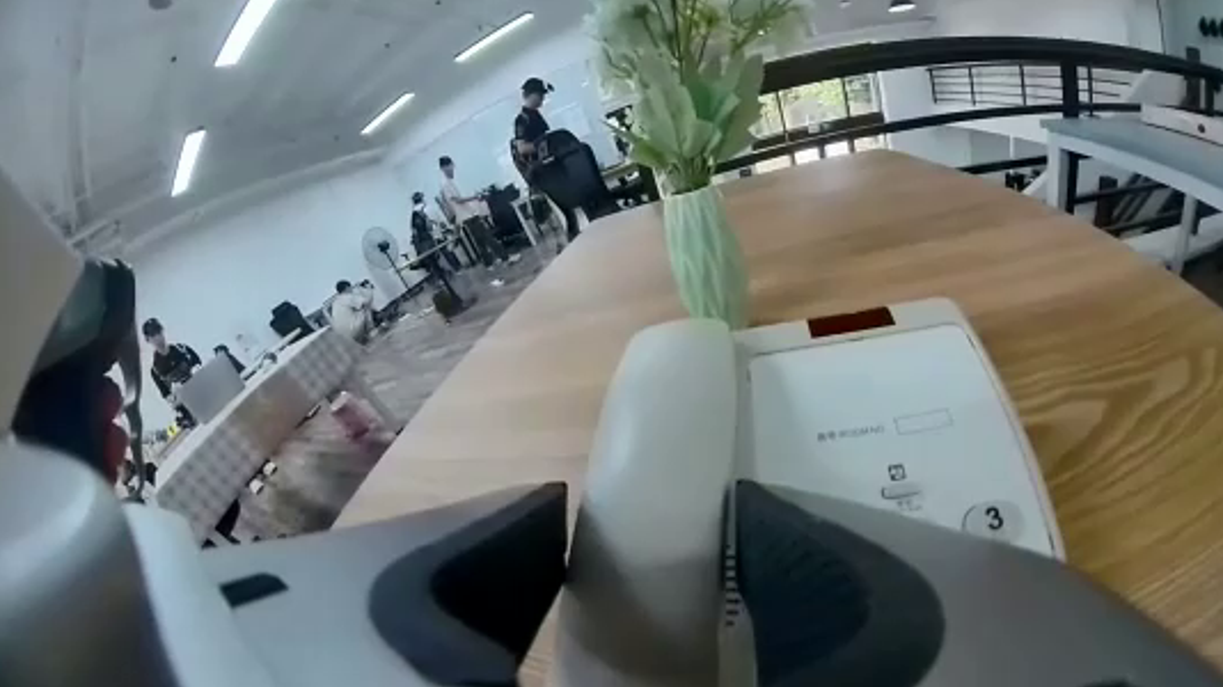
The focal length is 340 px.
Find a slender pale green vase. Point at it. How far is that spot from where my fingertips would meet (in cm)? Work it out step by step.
Where the fingertips would meet: at (629, 479), depth ≈ 10.7 cm
Slender pale green vase: at (711, 255), depth ≈ 23.1 cm
Ahead = object depth - fingertip depth = 23.1 - 10.7 = 12.4 cm
Right of the fingertips ≈ 4.8 cm
Down from the fingertips ≈ -9.5 cm
Straight-line distance = √(ahead² + right² + down²) = √(12.4² + 4.8² + (-9.5)²) = 16.3 cm
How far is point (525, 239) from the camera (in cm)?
527.5
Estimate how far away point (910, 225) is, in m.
0.348
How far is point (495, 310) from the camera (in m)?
3.090
